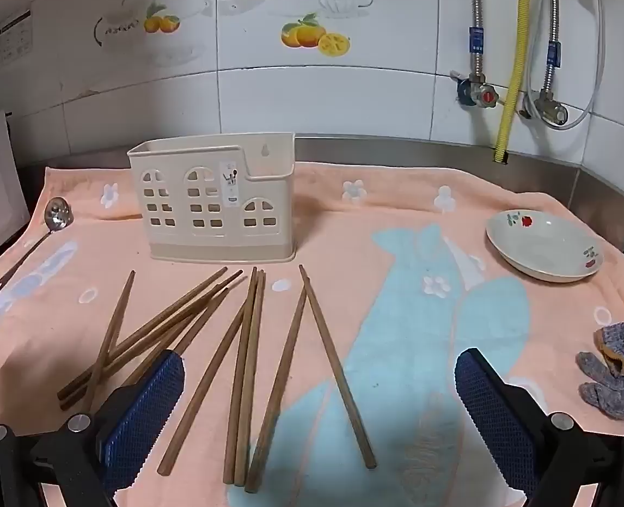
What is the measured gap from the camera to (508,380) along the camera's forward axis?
0.779 ft

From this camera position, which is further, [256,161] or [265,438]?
[256,161]

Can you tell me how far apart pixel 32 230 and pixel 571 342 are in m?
0.837

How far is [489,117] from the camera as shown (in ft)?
1.486

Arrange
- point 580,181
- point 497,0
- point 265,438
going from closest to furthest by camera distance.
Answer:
1. point 265,438
2. point 497,0
3. point 580,181

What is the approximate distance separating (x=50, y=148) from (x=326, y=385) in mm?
675

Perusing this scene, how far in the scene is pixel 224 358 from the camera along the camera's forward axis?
0.271 m

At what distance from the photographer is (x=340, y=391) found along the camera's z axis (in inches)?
9.60

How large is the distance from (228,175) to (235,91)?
0.676 feet

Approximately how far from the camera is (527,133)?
45.4cm

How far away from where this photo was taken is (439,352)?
274 mm

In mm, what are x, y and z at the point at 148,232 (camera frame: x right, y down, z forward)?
(-207, -27, 389)

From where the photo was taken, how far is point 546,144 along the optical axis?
0.459 meters

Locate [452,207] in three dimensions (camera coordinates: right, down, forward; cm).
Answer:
(22.1, -7.3, 49.4)

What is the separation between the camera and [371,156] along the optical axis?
481mm

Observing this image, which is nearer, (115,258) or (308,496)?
(308,496)

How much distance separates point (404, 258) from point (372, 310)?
110 millimetres

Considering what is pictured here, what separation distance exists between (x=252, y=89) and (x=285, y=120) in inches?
2.78

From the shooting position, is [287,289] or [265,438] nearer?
[265,438]

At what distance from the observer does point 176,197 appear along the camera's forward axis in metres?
0.354

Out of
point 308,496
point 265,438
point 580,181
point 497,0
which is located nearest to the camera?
point 308,496

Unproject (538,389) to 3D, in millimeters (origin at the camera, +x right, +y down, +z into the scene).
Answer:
(196, 117, 224)

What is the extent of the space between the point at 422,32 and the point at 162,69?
1.315ft
